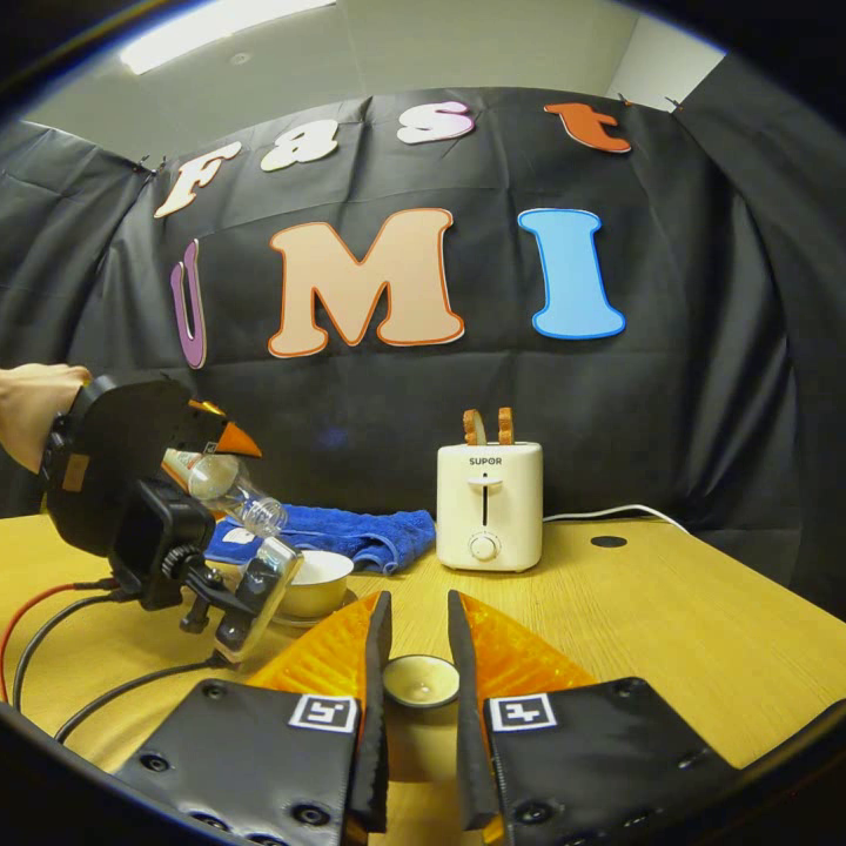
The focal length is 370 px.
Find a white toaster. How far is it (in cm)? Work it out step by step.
Position in the image: (488, 474)
Endpoints: (437, 507), (541, 507)
Apparent size = 541 - 437 = 104 px
Real size ~ 11.9 cm
Depth = focal length * real size / apparent size = 370 * 11.9 / 104 = 42.3 cm
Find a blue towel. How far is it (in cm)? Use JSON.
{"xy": [383, 542], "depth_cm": 43.2}
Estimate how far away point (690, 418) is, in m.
0.53
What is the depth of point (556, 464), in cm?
60.0
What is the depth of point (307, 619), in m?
0.27
